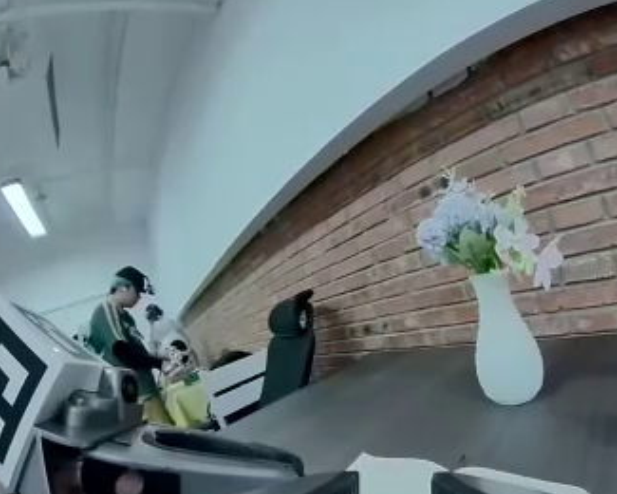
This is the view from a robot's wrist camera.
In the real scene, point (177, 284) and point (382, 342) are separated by 255.7 centimeters, point to point.
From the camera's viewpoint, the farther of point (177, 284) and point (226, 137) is point (177, 284).
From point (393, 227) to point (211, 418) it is 121.8 centimeters.
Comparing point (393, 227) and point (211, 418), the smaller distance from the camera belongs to point (393, 227).
